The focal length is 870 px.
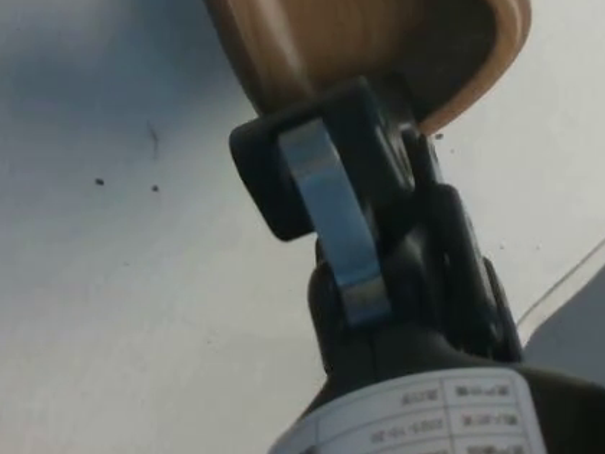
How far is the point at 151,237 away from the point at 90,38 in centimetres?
8.8

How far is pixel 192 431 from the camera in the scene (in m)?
0.424

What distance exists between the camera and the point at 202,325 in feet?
1.224

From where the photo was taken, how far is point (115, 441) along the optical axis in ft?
1.311

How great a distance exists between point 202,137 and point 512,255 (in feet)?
0.680

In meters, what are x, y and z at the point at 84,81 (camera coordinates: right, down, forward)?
(-0.067, -0.045, 0.269)

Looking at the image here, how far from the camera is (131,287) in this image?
1.108 ft

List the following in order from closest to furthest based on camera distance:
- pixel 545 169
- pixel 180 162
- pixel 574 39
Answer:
1. pixel 180 162
2. pixel 574 39
3. pixel 545 169

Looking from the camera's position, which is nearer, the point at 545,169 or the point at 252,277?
the point at 252,277

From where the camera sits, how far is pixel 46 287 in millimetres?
317

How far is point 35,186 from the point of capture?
0.937 ft

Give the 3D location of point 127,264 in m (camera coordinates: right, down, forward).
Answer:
(-0.066, 0.014, 0.328)

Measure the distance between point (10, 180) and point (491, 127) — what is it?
199mm

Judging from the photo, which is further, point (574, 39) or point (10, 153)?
point (574, 39)

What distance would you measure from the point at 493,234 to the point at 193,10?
214 mm

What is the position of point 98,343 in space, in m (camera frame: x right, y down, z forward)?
(-0.082, 0.047, 0.350)

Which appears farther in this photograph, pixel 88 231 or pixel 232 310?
pixel 232 310

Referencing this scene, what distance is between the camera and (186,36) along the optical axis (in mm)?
276

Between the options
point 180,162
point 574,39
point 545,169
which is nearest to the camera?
point 180,162

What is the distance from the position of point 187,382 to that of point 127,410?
29 millimetres

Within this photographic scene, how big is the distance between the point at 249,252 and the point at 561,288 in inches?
8.73

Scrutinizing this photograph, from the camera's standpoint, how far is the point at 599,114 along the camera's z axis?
1.324 ft

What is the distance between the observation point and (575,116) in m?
0.396
